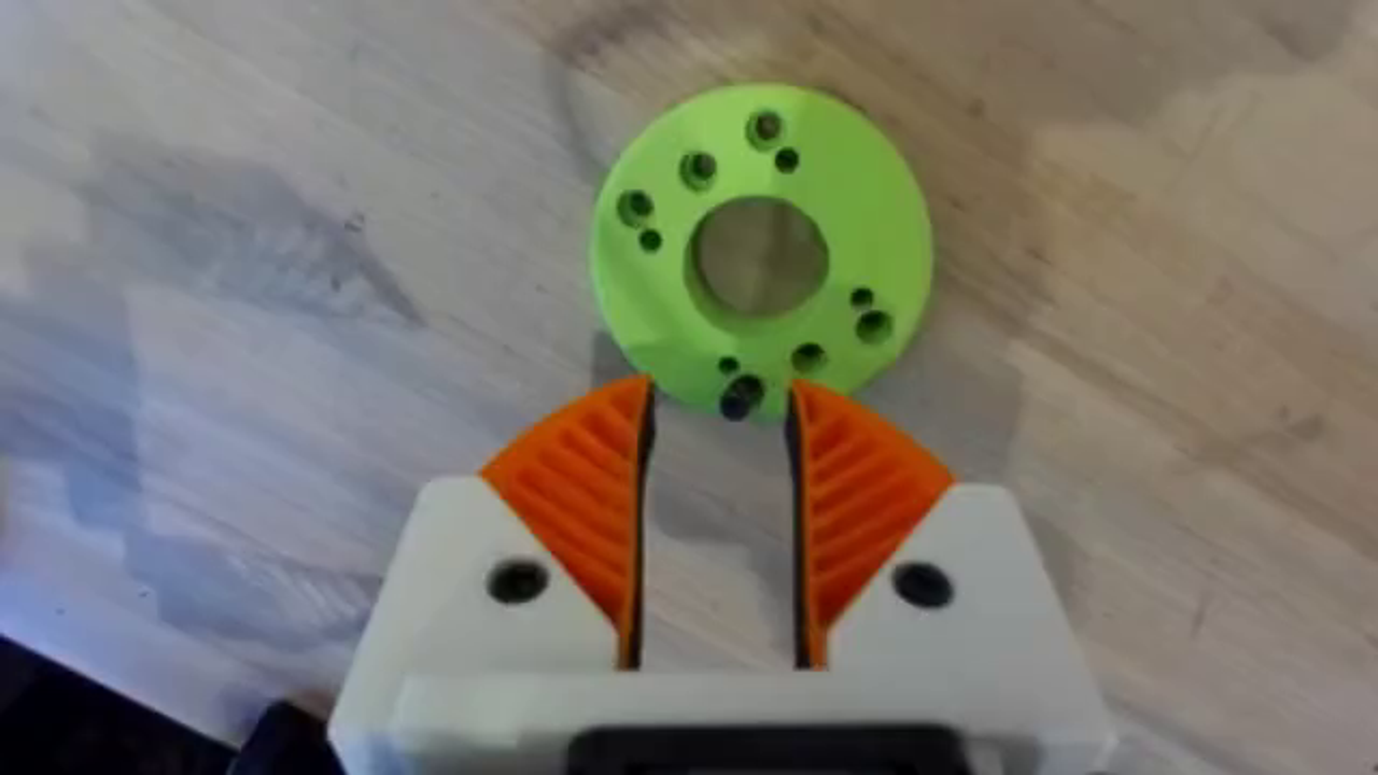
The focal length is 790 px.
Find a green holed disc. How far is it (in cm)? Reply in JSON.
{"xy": [758, 141], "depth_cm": 19.7}
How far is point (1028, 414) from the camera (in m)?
0.232
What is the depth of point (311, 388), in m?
0.258
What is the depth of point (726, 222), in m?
0.217
